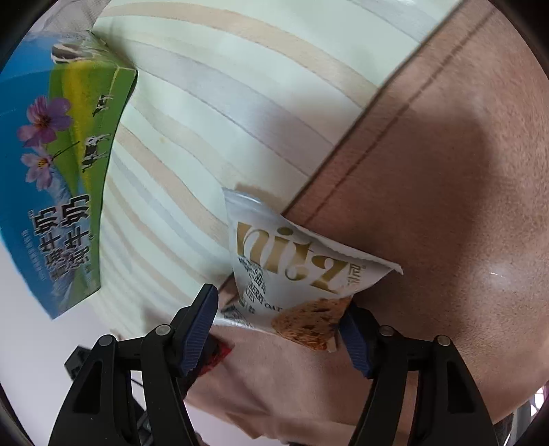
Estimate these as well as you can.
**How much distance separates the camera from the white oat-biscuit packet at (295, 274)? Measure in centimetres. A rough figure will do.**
Close to 9 cm.

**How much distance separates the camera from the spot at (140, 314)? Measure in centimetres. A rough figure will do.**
Close to 19 cm.

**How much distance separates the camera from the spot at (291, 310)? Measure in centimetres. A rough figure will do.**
Close to 10 cm.

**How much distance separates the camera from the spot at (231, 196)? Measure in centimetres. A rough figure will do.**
Close to 9 cm.

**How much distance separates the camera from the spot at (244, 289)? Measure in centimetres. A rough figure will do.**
Close to 11 cm.

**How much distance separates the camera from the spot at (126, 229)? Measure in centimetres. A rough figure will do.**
Close to 14 cm.

